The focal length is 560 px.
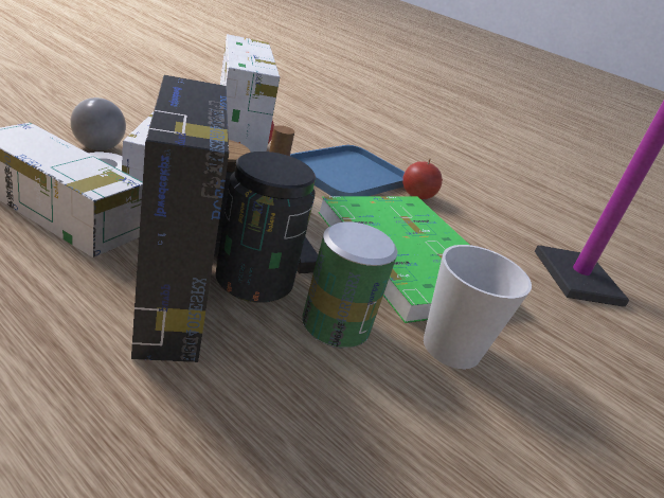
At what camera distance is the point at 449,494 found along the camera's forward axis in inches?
17.56

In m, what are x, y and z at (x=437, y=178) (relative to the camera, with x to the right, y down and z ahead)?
(0.171, -0.114, 0.901)

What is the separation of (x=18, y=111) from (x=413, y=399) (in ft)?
2.432

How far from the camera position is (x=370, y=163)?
1009mm

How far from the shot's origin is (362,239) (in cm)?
53.7

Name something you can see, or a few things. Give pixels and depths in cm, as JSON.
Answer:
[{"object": "box", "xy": [66, 189], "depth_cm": 57.6}, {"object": "cup", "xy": [471, 308], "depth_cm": 53.2}, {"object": "can", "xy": [348, 284], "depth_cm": 52.1}, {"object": "ball", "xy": [97, 124], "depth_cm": 76.5}]

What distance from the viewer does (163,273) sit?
44.6cm

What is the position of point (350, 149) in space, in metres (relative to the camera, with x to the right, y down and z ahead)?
(0.034, -0.185, 1.038)

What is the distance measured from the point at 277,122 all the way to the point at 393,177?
0.887 ft

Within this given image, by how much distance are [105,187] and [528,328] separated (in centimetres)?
51.2

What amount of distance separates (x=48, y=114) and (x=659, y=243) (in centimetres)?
107.1

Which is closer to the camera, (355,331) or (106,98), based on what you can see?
(355,331)

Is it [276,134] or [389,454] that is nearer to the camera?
[389,454]

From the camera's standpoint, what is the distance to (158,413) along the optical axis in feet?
1.466

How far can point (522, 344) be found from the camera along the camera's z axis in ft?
2.114

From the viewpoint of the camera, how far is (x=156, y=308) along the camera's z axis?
0.463 m

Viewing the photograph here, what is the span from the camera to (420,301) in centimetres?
62.4

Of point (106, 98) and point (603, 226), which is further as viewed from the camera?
point (106, 98)
